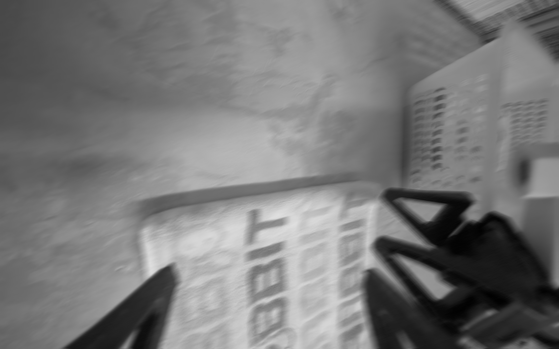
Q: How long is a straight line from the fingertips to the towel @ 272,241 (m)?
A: 0.109 metres
